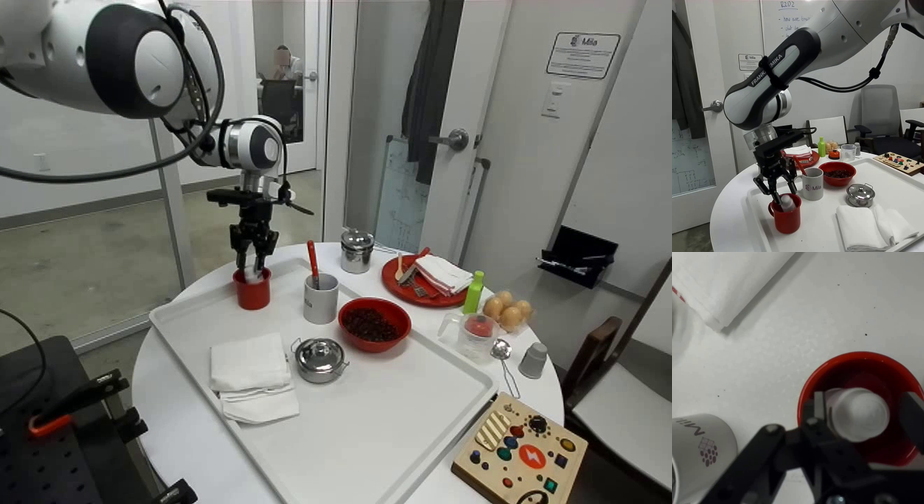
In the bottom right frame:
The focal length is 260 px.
> Range to the spot at [842, 362]? In m, please. Just the number.
0.194
> How far off is the salt cellar at [862, 414] from whoever took this picture? In m, please. Just the number.
0.161
> Along the viewing direction, how far away is the spot at [724, 428]? In m, please. Just the number.
0.275
